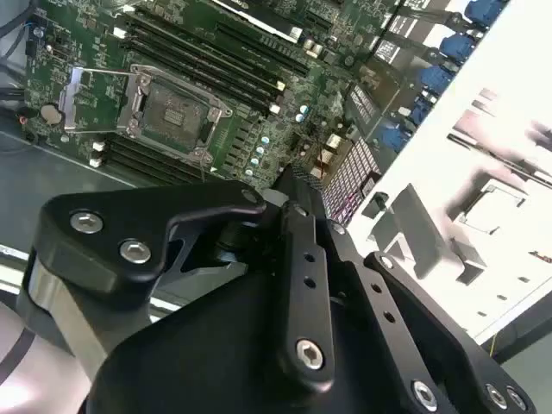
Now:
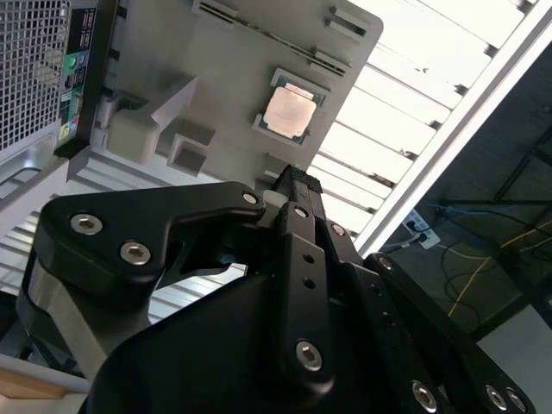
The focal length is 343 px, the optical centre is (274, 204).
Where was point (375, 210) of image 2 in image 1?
[529, 280]
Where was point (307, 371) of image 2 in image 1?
on the gripper
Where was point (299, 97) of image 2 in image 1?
[503, 201]
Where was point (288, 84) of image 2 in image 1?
[495, 191]
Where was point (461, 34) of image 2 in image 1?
out of view
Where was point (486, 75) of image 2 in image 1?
out of view
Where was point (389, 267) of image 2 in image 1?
on the gripper
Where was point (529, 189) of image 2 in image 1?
out of view
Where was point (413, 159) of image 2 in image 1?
out of view
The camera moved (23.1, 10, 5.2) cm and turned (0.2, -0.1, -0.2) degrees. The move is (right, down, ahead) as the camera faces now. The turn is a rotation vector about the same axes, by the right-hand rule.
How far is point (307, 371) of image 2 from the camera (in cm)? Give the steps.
Same point in image 1: it moves with the camera, so can't triangulate
Depth ≈ 6.1 cm
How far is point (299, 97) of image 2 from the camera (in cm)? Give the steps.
Same point in image 1: (503, 201)
Lens distortion: small
Corrected for the turn = (503, 201) rotated by (-0.2, 0.1, 0.2) degrees = (504, 203)
Disparity in x = 504 − 299 = 205 px
Pixels from centre = 504 − 274 = 230 px
Depth = (focal length × move right − pixels from centre × move ahead) / disparity = (343 × 23.1 − 230 × 5.2) / 205 = (7923.3 − 1196) / 205 = 6727.3 / 205 = 32.8 cm
